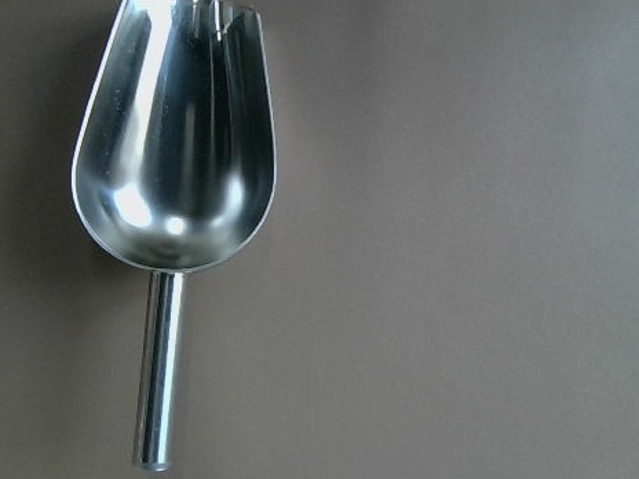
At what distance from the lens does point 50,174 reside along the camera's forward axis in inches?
13.62

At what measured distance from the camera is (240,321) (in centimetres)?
35.3

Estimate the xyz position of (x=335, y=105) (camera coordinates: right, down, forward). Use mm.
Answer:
(9, -73, 351)

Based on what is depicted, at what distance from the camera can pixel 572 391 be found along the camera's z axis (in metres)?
0.36

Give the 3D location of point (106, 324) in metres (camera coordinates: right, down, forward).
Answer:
(-0.118, 0.047, 0.350)

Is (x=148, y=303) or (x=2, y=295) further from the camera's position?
(x=2, y=295)

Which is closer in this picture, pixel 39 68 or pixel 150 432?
pixel 150 432

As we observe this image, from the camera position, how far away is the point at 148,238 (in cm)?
31.4

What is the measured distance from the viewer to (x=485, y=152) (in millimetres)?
355

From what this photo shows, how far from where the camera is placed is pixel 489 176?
356 mm

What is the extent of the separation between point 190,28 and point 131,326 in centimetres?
16.3

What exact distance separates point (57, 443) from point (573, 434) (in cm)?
29.3

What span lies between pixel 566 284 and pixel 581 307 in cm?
1.6

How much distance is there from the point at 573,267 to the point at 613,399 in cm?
8.0

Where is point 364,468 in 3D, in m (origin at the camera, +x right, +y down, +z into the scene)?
(0.025, 0.131, 0.358)

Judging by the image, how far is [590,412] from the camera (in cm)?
36.2

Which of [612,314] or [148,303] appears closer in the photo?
[148,303]

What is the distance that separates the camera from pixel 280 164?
1.151 ft

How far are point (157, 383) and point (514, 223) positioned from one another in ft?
0.69

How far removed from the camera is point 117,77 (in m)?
0.32
